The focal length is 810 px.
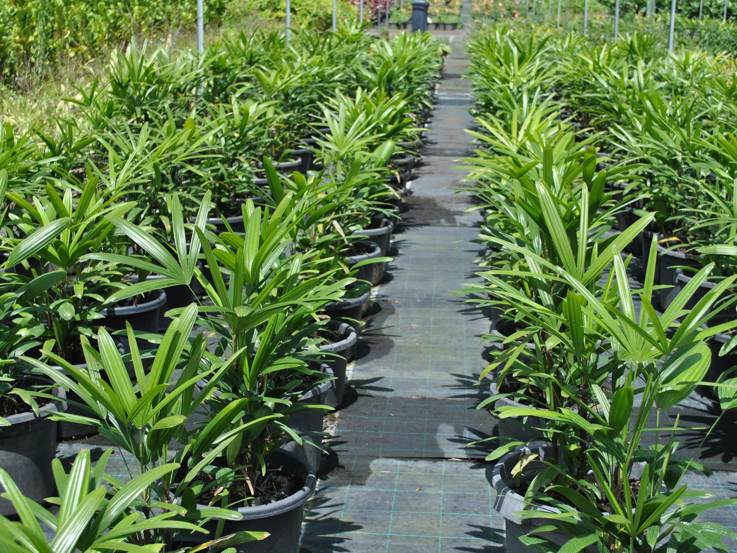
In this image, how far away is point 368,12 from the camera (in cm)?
2366

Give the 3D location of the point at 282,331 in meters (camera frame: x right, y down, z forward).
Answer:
(-0.24, 0.15, 2.24)

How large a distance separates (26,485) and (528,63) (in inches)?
236

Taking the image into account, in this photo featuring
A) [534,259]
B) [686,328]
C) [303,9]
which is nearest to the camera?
[686,328]

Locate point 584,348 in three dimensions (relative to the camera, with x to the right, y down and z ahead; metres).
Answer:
(0.55, 0.18, 2.06)

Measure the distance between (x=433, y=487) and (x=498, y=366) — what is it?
82cm

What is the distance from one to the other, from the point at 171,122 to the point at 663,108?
2.80 meters

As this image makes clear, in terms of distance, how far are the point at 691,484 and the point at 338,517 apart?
1.22 metres

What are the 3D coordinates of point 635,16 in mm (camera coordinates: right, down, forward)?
(6707, -6517, 20366)

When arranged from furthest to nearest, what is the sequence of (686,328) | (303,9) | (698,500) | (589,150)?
(303,9) > (589,150) > (698,500) > (686,328)

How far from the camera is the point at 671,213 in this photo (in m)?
4.50

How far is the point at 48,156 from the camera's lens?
3.78 meters

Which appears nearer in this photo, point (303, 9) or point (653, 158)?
point (653, 158)

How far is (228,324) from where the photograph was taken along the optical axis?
7.11 ft

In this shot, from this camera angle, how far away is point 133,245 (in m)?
3.83

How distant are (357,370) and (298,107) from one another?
3.10 m

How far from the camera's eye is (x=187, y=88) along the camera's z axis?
5.61m

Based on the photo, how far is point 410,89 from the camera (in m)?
7.49

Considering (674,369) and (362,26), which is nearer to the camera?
(674,369)

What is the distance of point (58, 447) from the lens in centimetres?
294

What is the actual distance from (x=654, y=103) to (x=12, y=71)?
234 inches

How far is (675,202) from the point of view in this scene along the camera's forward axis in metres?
4.27
